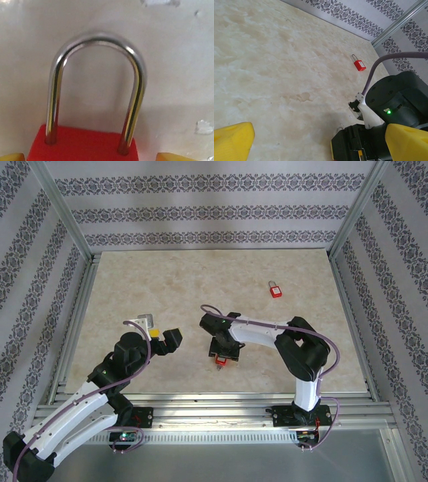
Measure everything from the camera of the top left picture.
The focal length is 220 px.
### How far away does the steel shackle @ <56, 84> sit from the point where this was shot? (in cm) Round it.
Approximately 7 cm

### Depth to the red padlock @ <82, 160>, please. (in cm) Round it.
Approximately 8 cm

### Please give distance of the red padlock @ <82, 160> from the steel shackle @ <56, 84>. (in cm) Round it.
Approximately 3 cm

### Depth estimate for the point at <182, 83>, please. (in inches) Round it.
Approximately 3 in

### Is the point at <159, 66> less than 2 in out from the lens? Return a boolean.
False

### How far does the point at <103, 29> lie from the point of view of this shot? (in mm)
Approximately 72 mm

